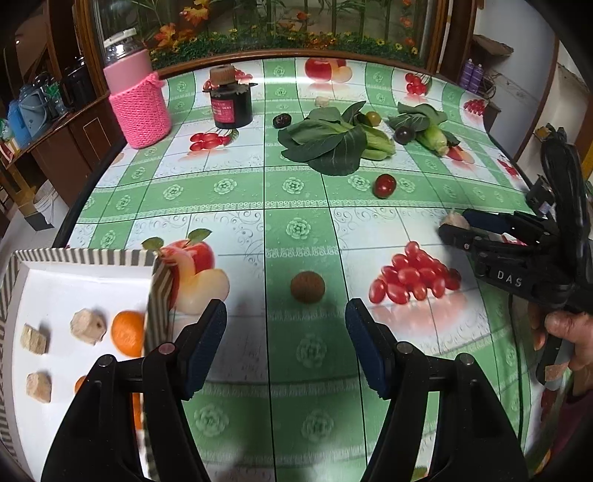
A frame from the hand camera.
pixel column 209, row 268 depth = 17 centimetres
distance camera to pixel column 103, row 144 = 87 centimetres
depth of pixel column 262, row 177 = 22 centimetres
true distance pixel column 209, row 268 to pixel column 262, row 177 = 11 centimetres
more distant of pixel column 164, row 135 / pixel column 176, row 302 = Pixel column 164, row 135
